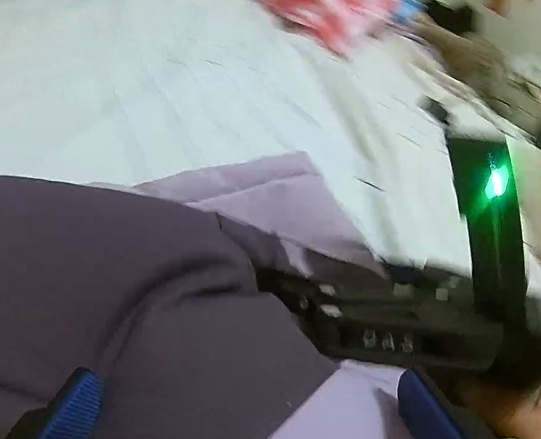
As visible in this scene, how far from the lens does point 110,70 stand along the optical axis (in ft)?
1.506

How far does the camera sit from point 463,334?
0.398ft

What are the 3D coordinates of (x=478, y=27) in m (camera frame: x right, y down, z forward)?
(0.899, -0.864, 1.254)

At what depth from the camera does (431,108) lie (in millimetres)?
670

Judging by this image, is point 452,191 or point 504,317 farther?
point 452,191

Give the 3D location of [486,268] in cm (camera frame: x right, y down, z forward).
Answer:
(8.9, 1.7, 13.1)

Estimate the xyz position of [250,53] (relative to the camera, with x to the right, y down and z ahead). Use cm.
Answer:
(-3.0, -28.6, 58.3)

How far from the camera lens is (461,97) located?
76.0cm

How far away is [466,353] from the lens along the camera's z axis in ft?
0.399

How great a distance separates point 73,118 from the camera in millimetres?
364

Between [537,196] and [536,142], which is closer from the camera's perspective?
[537,196]

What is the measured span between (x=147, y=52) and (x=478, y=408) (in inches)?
23.29

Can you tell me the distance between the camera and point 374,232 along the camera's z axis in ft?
1.153

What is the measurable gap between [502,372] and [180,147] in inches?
13.30

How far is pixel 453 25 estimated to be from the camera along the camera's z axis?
4.106 ft

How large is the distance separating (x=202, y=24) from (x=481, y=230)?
2.135 feet

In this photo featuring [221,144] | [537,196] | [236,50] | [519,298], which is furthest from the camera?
[236,50]

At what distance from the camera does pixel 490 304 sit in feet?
0.426

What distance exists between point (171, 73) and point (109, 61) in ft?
0.337

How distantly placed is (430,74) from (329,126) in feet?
1.696

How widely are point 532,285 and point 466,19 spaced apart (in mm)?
1391

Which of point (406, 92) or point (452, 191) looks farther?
point (406, 92)

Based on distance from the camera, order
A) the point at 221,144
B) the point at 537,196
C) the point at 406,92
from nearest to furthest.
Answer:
the point at 221,144 < the point at 537,196 < the point at 406,92
